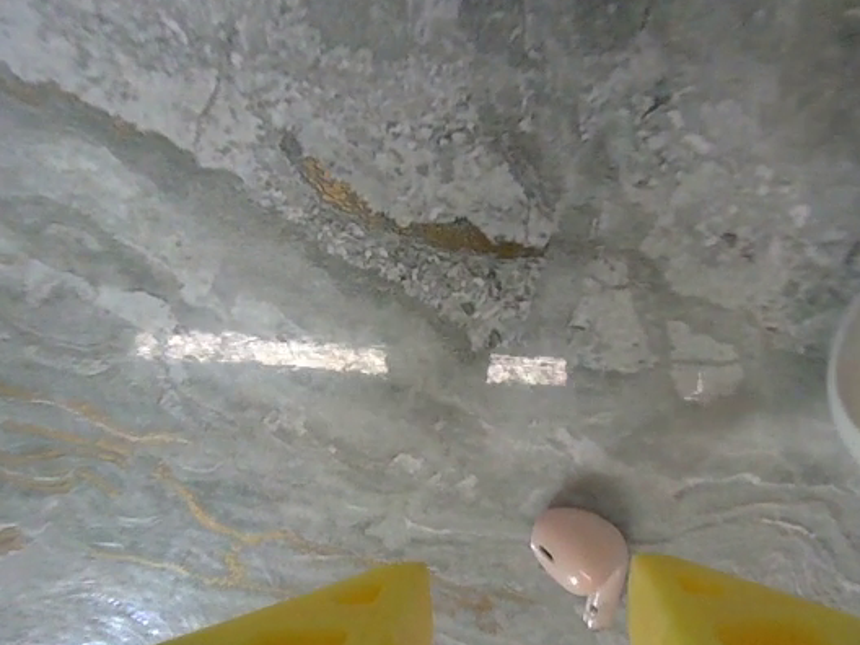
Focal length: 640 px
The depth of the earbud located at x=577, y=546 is 115 millimetres.
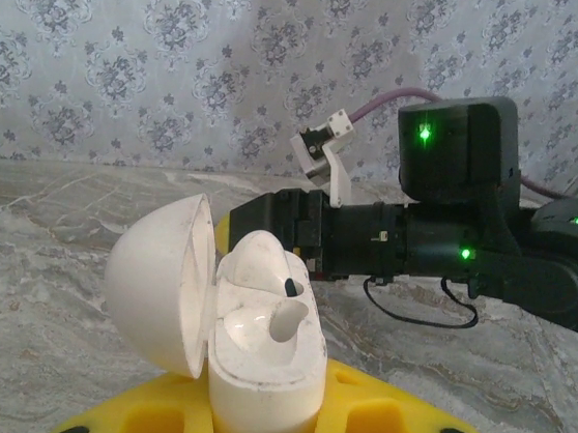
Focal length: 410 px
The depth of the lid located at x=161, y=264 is 67 millimetres.
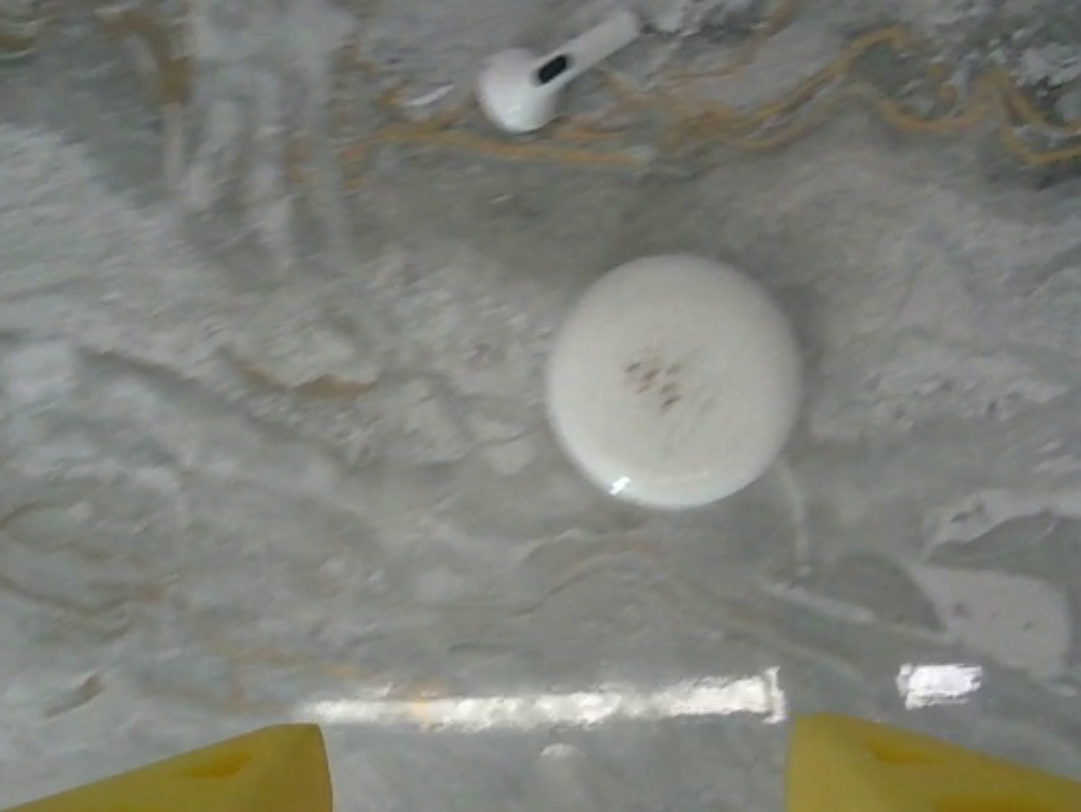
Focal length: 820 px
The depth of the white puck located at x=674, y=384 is 152 millimetres.
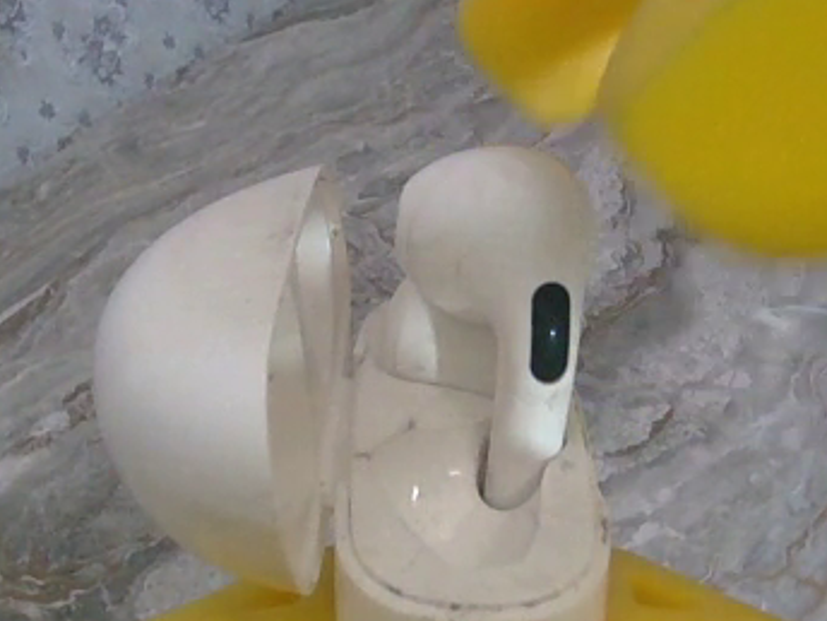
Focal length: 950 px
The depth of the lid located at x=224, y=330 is 64 millimetres.
